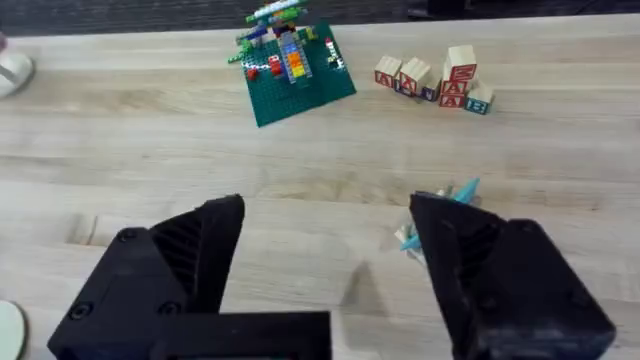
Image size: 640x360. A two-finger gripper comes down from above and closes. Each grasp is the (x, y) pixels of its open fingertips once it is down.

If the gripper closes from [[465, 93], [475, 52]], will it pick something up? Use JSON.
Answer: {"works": true}

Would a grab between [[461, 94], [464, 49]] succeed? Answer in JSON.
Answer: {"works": true}

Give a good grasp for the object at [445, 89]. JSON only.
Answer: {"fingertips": [[433, 67], [484, 77]]}

